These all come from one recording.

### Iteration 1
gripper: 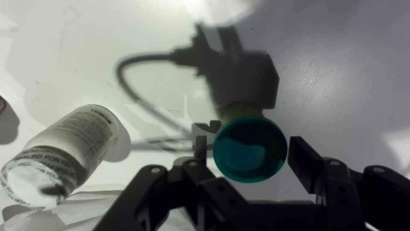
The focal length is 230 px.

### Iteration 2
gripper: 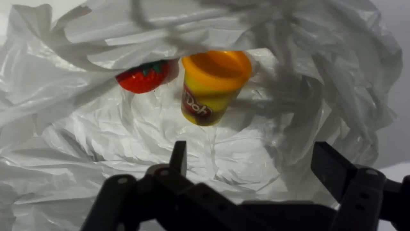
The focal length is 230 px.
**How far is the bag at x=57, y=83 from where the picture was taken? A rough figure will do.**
0.12 m

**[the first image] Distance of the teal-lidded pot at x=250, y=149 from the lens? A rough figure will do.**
0.16 m

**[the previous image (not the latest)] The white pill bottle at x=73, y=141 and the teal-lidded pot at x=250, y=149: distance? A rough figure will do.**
0.12 m

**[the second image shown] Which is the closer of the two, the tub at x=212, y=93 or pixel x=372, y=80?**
Pixel x=372, y=80

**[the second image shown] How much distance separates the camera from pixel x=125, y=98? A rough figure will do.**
0.23 m

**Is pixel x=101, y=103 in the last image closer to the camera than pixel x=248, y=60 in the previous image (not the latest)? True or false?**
False

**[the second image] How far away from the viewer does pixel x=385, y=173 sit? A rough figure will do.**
0.24 m

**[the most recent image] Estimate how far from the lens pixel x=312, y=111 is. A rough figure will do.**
0.19 m

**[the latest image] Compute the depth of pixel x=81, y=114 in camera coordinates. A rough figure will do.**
0.25 m

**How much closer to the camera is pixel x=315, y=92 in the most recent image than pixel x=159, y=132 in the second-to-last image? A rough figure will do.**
0.04 m

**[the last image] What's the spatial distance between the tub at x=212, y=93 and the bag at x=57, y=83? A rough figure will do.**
0.09 m

